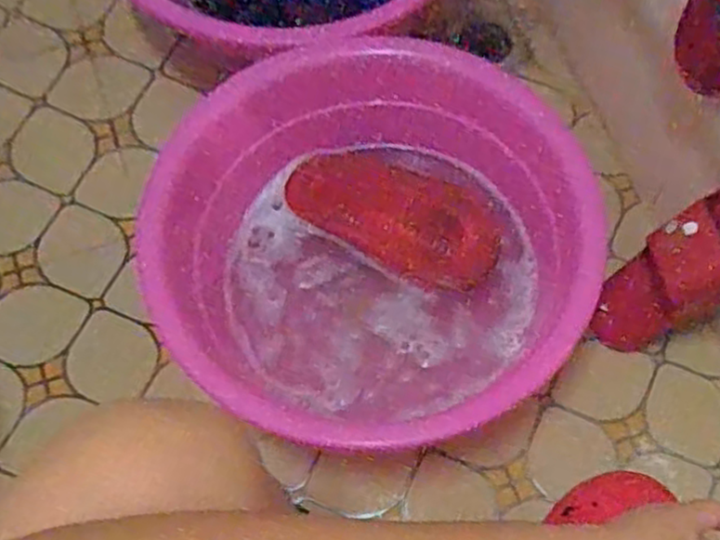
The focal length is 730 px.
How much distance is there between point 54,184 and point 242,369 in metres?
0.329

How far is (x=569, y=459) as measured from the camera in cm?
76.3

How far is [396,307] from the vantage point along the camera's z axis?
841 millimetres

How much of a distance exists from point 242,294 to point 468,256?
0.845 feet

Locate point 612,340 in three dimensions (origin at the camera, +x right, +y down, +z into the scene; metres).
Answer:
(0.288, 0.078, 0.803)

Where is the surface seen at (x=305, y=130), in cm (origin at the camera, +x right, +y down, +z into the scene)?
(-5.8, -15.6, 90.0)

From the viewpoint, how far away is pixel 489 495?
2.468 feet

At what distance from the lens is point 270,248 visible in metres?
0.863

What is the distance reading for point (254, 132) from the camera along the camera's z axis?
34.33 inches

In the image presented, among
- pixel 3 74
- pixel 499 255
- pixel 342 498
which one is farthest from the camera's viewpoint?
pixel 3 74

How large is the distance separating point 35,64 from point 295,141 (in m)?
0.312

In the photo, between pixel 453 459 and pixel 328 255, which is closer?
pixel 453 459

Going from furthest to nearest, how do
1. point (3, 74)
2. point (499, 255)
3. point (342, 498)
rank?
point (3, 74), point (499, 255), point (342, 498)

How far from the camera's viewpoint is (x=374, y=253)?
88.1 centimetres

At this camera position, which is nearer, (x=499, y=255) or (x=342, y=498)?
(x=342, y=498)

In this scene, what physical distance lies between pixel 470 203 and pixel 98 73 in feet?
1.606

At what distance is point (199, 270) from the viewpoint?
0.823m

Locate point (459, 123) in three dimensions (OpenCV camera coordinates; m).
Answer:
(0.121, -0.170, 0.894)

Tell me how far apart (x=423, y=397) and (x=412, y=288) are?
0.460 ft

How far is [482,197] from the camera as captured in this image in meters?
0.871

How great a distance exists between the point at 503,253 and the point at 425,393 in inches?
7.47

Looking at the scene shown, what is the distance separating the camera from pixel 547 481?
2.483 ft

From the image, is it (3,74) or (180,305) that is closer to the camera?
(180,305)
